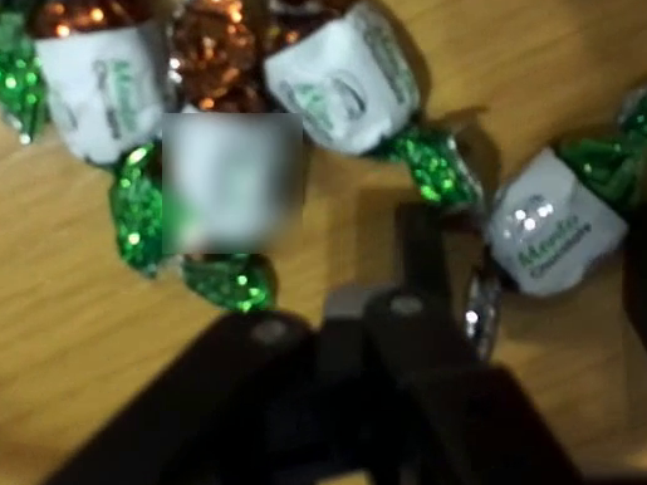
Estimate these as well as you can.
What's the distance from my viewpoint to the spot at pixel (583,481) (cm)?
~8.7 centimetres.
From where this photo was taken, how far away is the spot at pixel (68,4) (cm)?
~13.7 centimetres.
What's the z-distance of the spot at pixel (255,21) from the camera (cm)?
~14.3 centimetres.
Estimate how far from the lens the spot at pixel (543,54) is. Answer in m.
~0.151 metres.
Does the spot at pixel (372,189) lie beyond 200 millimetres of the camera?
No.
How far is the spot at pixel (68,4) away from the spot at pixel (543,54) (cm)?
~7.6 centimetres.
